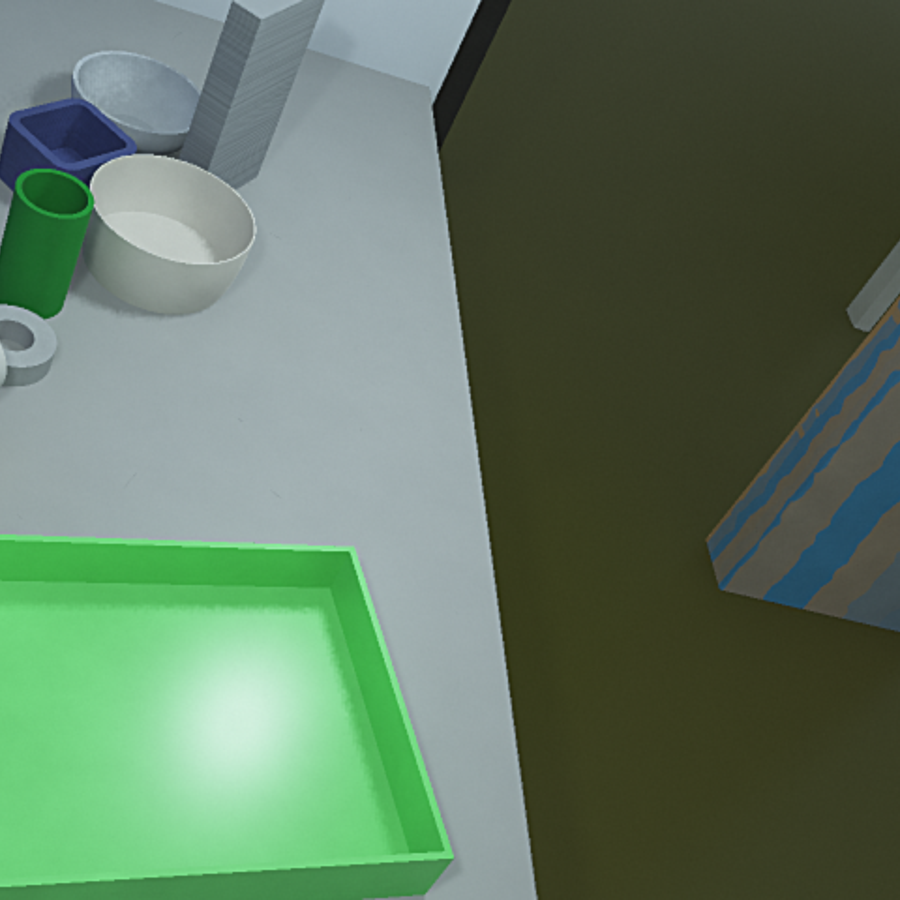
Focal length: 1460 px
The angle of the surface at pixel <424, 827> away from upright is 0°.
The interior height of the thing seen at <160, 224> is 5.2 cm.
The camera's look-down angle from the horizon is 39°.
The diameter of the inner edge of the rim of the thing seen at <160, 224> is 13.1 cm.
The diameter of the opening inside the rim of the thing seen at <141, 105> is 11.1 cm.
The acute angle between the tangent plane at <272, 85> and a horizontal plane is 90°.
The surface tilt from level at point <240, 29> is 90°.
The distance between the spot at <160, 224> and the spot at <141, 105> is 16.4 cm.
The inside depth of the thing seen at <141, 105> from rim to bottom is 4.3 cm.
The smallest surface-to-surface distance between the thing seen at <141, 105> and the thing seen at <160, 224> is 5.0 cm.
